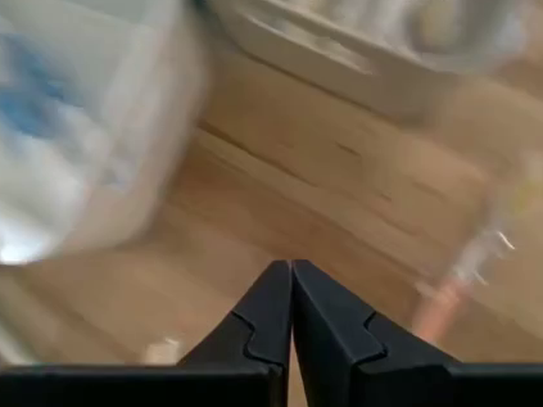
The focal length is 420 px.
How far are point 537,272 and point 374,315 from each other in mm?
163

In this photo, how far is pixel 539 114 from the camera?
8.09 inches

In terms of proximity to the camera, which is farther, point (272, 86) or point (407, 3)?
point (272, 86)

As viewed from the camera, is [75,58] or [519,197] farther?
[75,58]

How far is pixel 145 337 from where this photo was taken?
0.217 m

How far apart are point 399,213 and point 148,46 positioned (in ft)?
0.453

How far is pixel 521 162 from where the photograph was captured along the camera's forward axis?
20.4cm

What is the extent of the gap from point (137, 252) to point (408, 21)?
0.588 feet

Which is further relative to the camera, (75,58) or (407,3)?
(75,58)

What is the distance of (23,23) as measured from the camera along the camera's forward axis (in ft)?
0.791

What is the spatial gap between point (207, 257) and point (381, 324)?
15.8 cm

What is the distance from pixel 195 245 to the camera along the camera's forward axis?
220 millimetres

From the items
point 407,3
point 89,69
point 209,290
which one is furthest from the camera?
point 89,69

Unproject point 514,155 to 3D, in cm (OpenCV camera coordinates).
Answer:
(11.7, -2.3, 20.5)

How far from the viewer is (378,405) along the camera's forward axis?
0.166 ft

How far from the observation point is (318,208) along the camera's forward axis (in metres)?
0.214

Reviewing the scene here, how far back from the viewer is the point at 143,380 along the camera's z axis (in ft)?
0.112

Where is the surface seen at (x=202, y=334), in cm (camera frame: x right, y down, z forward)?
(-3.6, 6.8, 21.4)

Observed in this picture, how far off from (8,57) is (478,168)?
0.838 feet

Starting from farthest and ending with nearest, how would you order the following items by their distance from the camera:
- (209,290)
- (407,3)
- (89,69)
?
(89,69)
(209,290)
(407,3)

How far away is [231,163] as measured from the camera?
0.731 ft

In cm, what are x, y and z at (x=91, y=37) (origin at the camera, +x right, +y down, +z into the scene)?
(-10.6, -9.7, 23.9)
